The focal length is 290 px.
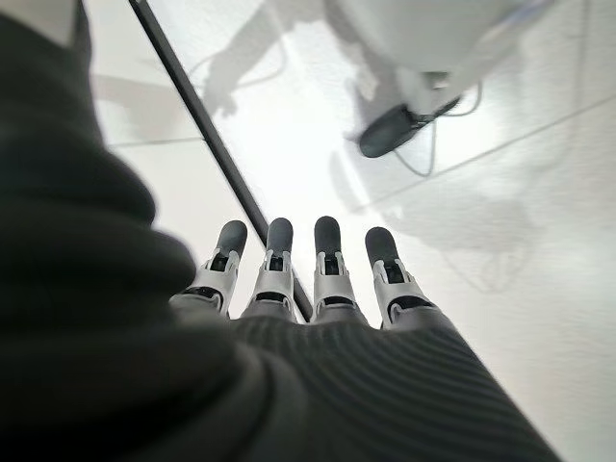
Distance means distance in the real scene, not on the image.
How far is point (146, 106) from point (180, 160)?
4.22 inches

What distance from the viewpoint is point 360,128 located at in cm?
55.8

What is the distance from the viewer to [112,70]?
0.48 meters

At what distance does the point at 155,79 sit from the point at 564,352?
3.043 ft

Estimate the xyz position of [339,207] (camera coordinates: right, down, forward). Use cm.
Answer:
(12.0, -5.6, 61.6)

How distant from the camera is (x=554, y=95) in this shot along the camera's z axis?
437mm

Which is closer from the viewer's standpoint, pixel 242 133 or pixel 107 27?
pixel 107 27

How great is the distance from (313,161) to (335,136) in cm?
6.7

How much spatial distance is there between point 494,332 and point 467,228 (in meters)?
0.22

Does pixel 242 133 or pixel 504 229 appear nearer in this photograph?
pixel 504 229

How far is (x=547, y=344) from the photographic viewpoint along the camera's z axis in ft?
1.76

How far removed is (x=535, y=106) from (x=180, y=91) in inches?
24.73

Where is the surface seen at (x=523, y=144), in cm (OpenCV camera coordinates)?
(40.0, -14.8, 47.5)

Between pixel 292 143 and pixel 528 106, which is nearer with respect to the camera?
pixel 528 106

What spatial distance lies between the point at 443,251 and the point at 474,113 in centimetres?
25.4

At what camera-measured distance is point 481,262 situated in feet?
1.80

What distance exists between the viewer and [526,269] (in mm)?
525

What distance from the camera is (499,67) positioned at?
456mm

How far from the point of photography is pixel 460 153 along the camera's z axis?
1.691ft

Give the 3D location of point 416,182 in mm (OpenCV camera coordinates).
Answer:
(256, -99, 554)

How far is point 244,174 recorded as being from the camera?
648 mm
